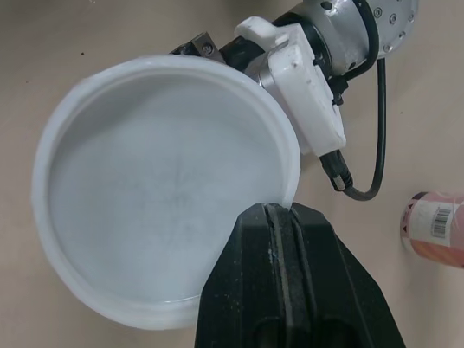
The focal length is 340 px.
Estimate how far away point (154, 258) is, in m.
0.102
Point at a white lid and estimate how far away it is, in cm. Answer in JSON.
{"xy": [162, 146], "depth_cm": 10.2}
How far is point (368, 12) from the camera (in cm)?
18.4
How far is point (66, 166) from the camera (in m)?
0.091
